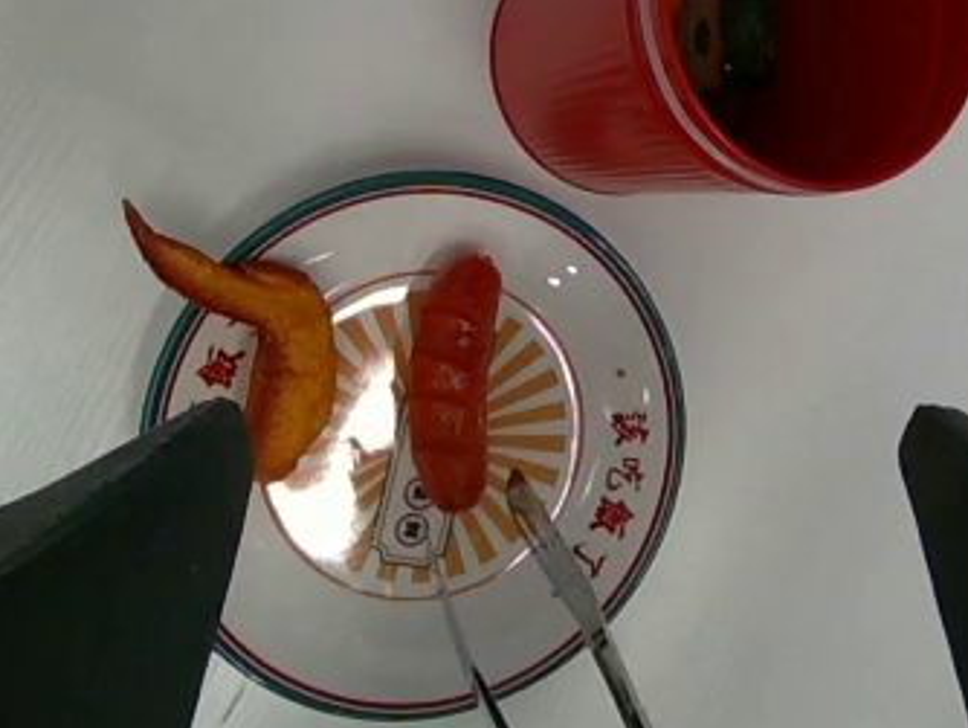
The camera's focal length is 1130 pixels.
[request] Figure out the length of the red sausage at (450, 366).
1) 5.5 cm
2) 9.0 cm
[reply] 2
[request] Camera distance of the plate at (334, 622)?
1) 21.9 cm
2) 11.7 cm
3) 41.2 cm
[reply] 3
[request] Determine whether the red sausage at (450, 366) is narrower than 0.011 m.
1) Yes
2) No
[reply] 2
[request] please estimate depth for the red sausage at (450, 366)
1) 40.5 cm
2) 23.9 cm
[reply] 1
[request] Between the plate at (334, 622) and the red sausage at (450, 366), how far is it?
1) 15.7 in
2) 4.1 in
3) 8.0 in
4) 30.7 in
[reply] 2
